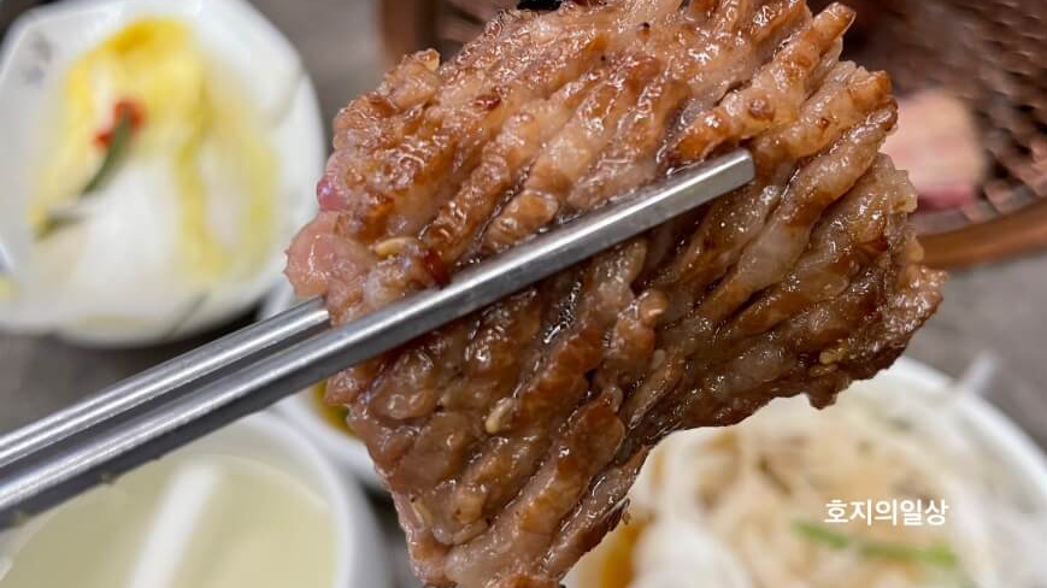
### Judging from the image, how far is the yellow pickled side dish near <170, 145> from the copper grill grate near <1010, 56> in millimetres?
My estimate is 279 mm.

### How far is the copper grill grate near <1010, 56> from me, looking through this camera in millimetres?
The copper grill grate near <1010, 56> sits about 514 mm away.

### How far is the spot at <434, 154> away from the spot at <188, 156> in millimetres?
~221 mm

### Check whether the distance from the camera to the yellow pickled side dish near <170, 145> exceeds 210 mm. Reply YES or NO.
YES

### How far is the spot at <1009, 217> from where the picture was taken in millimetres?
About 459 mm.

